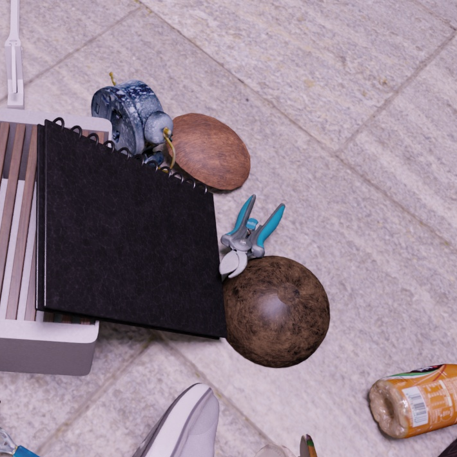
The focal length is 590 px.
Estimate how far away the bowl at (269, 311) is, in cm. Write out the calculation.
Edges: (276, 255), (276, 367)
Actual size ≈ 11.6 cm
Apparent size = 367 - 255 = 112 px
Depth = focal length * actual size / apparent size = 590 * 11.6 / 112 = 61.1 cm
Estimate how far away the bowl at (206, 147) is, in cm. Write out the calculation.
Edges: (175, 154), (249, 155)
Actual size ≈ 8.8 cm
Apparent size = sqrt((249 - 175)^2 + (155 - 154)^2) = 74 px
Depth = focal length * actual size / apparent size = 590 * 8.8 / 74 = 70.2 cm
